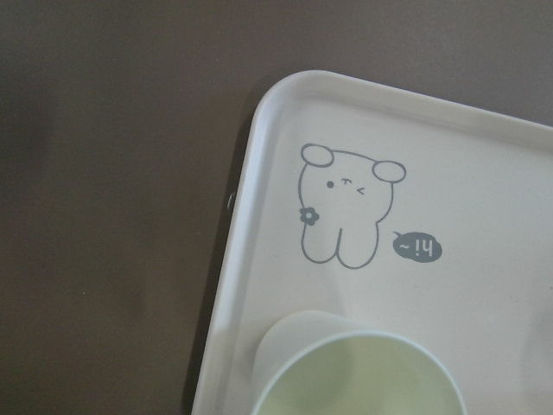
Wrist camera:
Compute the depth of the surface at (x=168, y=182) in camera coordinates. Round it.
Approximately 21 cm.
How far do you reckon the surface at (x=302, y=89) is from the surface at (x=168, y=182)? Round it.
About 9 cm, straight-line.
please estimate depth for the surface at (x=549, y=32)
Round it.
It's roughly 24 cm from the lens.
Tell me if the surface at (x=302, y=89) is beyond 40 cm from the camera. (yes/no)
No.
